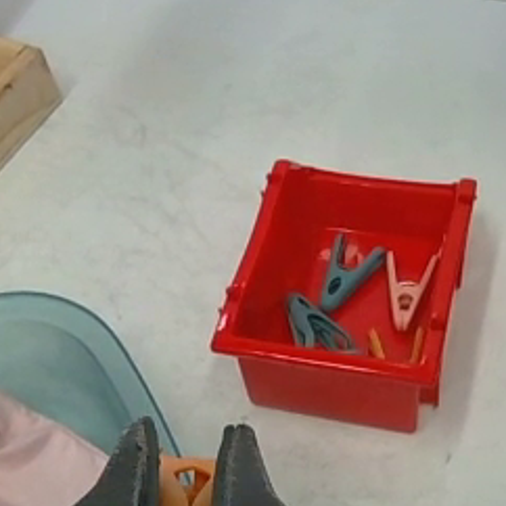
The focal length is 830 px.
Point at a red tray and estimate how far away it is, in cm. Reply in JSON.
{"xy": [412, 218], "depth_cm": 53.6}
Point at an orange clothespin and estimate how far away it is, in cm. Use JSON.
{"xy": [402, 295], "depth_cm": 51.3}
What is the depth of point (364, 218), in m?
0.55
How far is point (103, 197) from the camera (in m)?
0.62
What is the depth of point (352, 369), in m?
0.42
